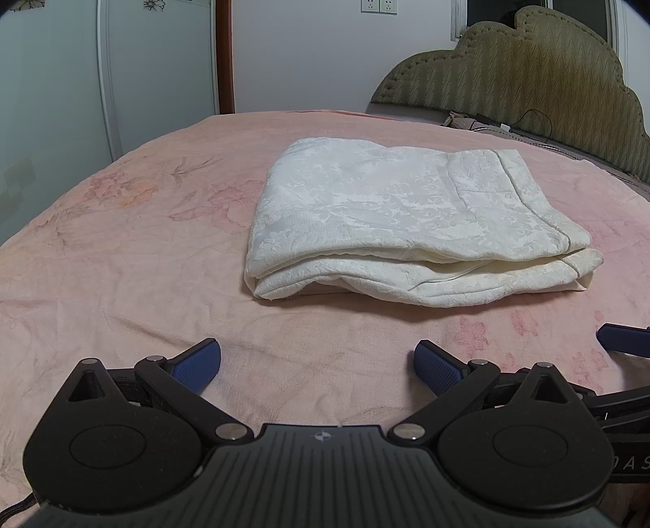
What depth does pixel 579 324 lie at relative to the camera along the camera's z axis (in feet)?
0.486

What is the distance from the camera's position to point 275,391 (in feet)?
0.405

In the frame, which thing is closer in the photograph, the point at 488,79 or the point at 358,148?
the point at 358,148

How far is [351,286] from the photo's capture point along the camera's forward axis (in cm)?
15.2

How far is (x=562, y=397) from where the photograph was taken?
6.6 cm

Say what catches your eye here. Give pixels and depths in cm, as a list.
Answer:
- pink bedspread (121, 264): 18.0 cm

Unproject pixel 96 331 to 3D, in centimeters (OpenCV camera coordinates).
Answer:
(-13.0, 3.3, 13.6)

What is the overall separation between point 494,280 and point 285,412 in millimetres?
129

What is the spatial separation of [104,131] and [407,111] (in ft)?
4.310

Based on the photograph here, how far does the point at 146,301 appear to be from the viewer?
156 millimetres

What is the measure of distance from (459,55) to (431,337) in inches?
59.48

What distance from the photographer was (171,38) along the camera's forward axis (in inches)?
32.39

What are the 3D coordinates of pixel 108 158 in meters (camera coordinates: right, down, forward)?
(-0.669, -0.361, 0.714)

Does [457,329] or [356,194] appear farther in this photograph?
[356,194]

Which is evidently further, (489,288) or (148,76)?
(148,76)

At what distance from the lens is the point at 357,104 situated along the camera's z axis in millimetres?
1337

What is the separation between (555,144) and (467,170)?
1.553 m

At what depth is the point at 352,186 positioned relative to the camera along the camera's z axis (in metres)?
0.223
